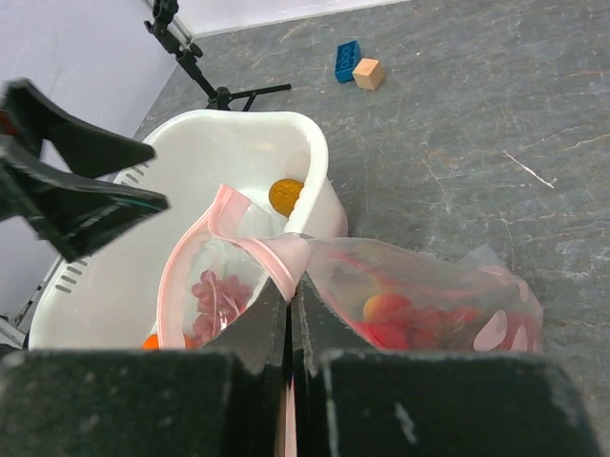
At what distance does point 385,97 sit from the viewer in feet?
1.901

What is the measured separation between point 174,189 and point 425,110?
34.6 centimetres

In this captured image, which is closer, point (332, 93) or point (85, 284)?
point (85, 284)

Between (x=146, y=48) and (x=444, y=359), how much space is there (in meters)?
1.048

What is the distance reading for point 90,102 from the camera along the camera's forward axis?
0.837m

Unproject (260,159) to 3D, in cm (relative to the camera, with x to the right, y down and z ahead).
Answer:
(-5.7, -8.8, 52.3)

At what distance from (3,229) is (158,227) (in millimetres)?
413

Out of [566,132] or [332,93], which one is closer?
[566,132]

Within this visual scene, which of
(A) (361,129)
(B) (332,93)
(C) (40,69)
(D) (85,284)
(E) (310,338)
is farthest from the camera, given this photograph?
(C) (40,69)

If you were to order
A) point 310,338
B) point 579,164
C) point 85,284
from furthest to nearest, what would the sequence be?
point 85,284 → point 579,164 → point 310,338

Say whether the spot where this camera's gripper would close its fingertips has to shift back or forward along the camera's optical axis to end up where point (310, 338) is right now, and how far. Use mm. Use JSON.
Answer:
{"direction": "back", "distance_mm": 65}

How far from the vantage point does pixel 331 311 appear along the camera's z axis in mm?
102

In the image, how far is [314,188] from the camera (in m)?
0.355

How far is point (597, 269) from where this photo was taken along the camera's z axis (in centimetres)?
36.7

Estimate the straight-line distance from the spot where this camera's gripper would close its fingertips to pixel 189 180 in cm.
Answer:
44.1

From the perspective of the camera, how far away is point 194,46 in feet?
1.920

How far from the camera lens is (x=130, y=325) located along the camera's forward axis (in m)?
0.516

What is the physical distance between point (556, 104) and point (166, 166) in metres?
0.467

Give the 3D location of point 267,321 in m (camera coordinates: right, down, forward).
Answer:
(-0.009, 0.021, 0.095)

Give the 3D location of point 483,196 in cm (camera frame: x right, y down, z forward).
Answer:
(19.1, -3.4, 44.6)

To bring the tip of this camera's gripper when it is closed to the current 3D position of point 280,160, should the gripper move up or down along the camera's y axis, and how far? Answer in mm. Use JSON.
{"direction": "up", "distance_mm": 100}

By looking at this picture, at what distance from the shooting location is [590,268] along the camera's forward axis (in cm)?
37.0

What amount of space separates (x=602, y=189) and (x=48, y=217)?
1.567 feet

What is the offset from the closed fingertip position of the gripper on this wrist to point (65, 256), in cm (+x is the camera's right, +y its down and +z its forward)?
(-17.1, 0.3, 14.8)

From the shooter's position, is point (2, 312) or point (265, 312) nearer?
point (265, 312)

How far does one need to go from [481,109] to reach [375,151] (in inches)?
5.31

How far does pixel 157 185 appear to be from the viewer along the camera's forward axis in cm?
53.1
